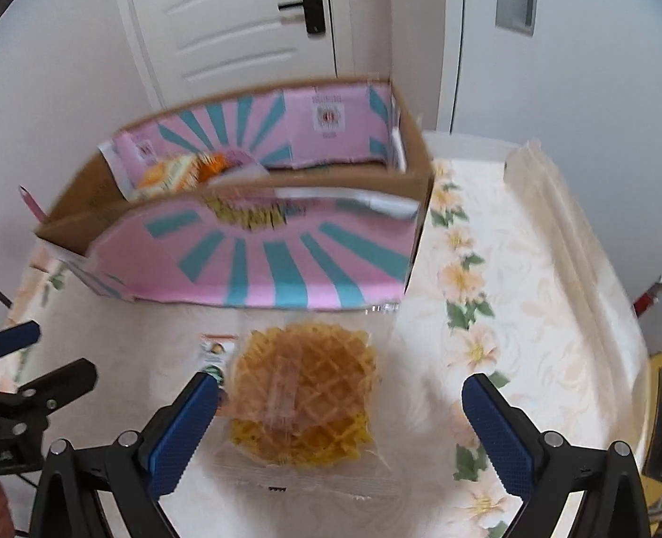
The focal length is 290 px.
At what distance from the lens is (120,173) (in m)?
0.260

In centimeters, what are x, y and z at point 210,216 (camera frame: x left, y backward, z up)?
(6.1, -13.8, 2.8)

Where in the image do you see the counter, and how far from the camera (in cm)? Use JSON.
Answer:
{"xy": [517, 274], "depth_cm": 19.9}

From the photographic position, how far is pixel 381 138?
0.854 feet

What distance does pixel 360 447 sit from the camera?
0.453ft

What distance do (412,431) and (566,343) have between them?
136mm

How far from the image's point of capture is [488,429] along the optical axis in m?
0.076

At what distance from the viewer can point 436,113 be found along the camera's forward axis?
289 mm

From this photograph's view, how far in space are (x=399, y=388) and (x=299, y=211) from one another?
115 millimetres

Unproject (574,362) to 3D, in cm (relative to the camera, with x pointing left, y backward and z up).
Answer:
(-17.7, -14.7, -6.3)

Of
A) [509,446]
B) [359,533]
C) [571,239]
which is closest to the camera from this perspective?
[509,446]

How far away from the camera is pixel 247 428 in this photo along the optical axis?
12.9 centimetres

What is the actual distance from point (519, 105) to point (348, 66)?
83.6 cm

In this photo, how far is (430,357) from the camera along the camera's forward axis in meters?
0.168

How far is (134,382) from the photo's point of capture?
0.563 ft

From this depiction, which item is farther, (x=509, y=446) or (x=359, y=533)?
(x=359, y=533)

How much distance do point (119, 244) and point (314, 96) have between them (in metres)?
0.200
